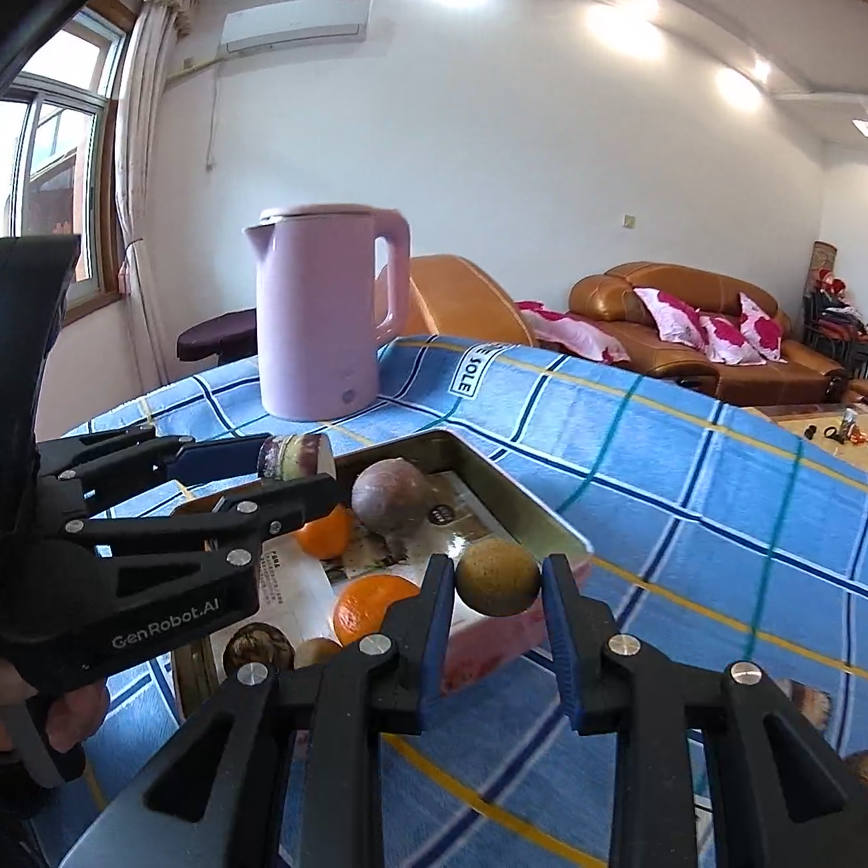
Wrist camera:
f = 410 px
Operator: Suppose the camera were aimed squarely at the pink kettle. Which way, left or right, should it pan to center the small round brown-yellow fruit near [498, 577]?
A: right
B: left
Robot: A
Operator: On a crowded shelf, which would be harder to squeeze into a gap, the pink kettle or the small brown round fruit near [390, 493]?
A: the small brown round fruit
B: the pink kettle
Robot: B
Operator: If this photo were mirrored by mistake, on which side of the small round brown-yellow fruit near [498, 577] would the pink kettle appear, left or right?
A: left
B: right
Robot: B
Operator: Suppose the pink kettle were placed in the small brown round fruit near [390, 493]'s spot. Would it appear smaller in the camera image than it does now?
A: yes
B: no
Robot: B
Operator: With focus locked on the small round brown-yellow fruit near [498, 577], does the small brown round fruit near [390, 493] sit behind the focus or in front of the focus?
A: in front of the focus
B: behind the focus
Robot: B
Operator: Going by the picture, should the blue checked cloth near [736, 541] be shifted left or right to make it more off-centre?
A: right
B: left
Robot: A
